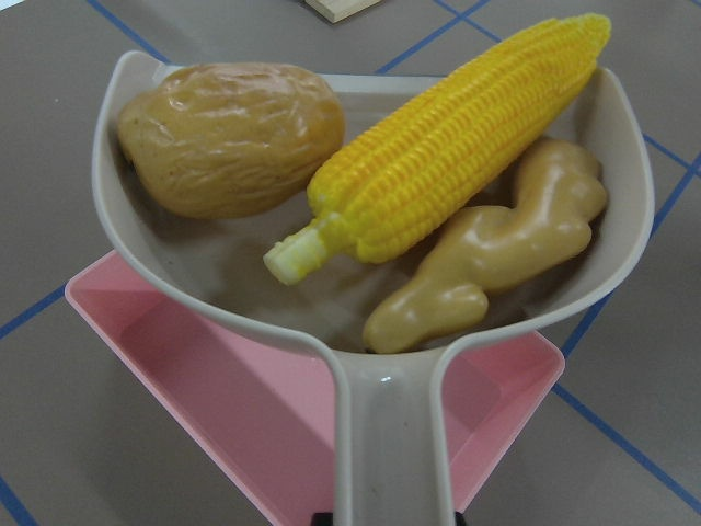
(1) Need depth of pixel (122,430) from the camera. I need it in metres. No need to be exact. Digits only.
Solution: 0.43
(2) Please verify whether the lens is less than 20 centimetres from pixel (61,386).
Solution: no
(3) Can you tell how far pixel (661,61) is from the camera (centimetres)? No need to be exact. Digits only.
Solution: 79
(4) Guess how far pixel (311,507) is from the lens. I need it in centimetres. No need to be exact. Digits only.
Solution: 42
